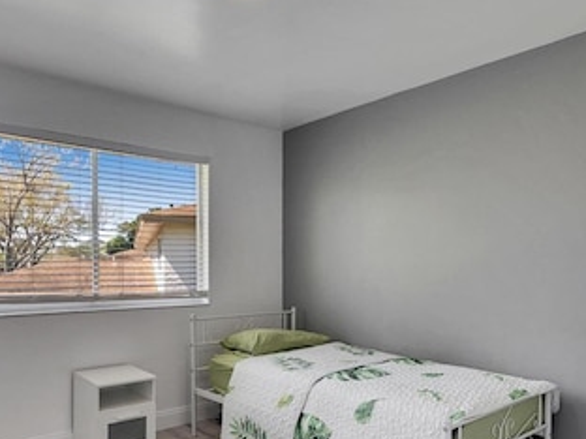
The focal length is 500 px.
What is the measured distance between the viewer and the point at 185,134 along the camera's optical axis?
377cm

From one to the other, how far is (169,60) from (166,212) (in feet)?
3.80

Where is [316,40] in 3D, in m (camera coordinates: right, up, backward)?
(0.10, 0.94, -2.82)

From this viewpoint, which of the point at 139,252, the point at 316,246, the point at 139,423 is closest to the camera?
the point at 139,423

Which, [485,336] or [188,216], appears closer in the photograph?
[485,336]

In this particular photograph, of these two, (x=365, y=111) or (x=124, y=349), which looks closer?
(x=124, y=349)

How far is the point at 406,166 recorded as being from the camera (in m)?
3.61

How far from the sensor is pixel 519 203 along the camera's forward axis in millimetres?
3076

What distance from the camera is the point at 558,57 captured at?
299cm

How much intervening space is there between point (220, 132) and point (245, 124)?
28 centimetres

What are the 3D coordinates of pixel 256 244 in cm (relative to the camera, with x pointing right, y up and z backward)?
(-33, -23, -422)

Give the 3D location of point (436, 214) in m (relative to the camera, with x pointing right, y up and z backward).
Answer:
(0.91, 0.01, -3.43)

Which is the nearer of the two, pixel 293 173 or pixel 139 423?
pixel 139 423

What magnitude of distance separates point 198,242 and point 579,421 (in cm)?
265

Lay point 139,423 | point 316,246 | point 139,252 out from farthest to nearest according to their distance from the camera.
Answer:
point 316,246, point 139,252, point 139,423

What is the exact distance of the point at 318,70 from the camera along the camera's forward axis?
3221 millimetres

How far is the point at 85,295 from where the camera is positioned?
318 cm

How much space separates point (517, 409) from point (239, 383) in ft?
4.88

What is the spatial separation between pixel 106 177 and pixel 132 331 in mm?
1075

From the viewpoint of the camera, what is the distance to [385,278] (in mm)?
3671

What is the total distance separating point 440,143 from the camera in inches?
135

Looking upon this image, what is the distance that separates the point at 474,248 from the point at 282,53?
1635 millimetres

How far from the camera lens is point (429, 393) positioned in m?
2.40
